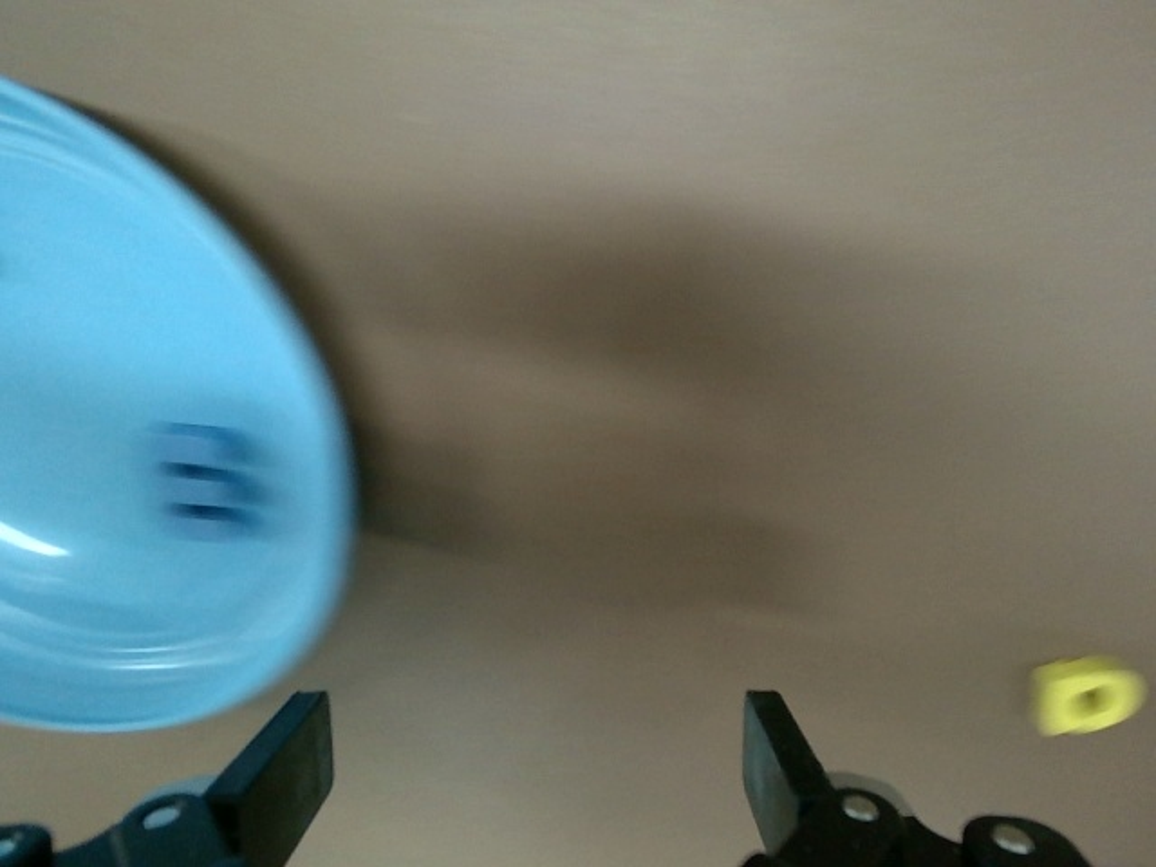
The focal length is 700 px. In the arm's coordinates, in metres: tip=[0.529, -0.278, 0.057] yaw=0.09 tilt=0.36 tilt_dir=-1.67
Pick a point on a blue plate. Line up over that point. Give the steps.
Blue plate: pixel (109, 271)
Where the gripper would land: (563, 557)
Error right in the image ~ -0.117 m
Error up in the image ~ 0.091 m
Image right, in the arm's axes = (cos(yaw), sin(yaw)) = (cos(0.09), sin(0.09)) = (0.996, 0.090)
Image up, in the arm's axes = (-sin(yaw), cos(yaw)) = (-0.090, 0.996)
Move = error right * image right + error up * image up = -0.117 * (0.996, 0.090) + 0.091 * (-0.090, 0.996) = (-0.125, 0.080) m
New position = tip + move = (0.529, -0.278) + (-0.125, 0.080) = (0.404, -0.198) m
Distance to move = sqrt((-0.125)**2 + 0.080**2) = 0.148 m
Lined up already (within 0.02 m)? 0.148 >= 0.02, so no
